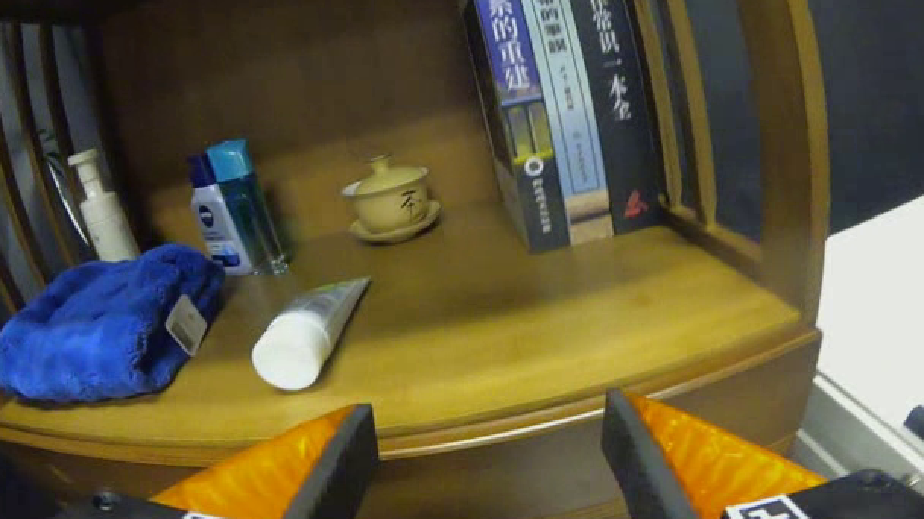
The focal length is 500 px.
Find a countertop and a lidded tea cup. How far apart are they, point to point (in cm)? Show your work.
Countertop: pixel (529, 327), depth ≈ 27.3 cm
Lidded tea cup: pixel (391, 198), depth ≈ 46.4 cm
Gap across the image ≈ 14.3 cm
Depth gap = 46.4 − 27.3 = 19.1 cm
Straight-line distance = √(gap across the image² + depth gap²) = √(14.3² + 19.1²) = 23.9 cm
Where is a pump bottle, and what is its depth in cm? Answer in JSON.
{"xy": [104, 208], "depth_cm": 42.0}
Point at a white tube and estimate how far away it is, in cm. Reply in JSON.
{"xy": [306, 336], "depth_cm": 25.2}
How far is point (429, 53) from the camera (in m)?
0.524
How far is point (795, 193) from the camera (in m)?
0.195
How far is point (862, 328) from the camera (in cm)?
35.1
